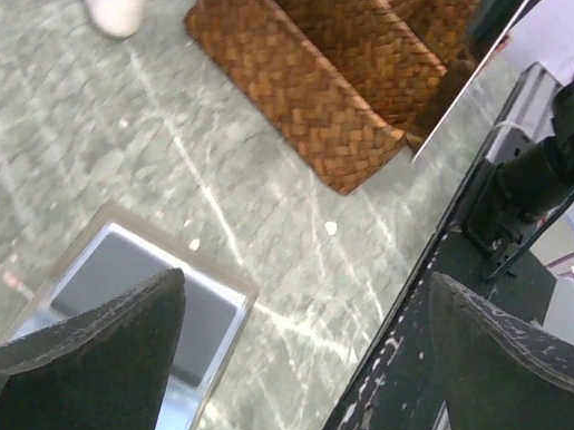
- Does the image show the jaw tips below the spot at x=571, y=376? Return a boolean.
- false
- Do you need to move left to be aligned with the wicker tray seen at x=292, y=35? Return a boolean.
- true
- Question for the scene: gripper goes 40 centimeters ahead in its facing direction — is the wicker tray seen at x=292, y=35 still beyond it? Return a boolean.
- false
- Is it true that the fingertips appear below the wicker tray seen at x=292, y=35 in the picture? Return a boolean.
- true
